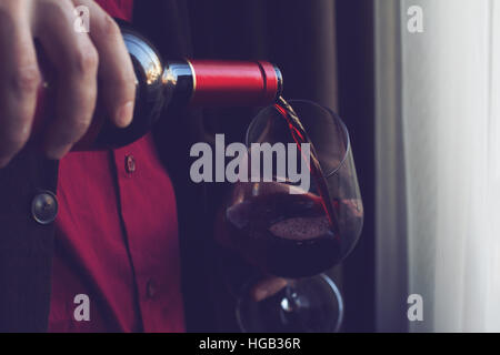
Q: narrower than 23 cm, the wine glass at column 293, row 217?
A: Yes
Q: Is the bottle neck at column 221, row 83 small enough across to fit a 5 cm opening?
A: Yes
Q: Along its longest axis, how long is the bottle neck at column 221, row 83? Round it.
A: It measures roughly 8 cm.
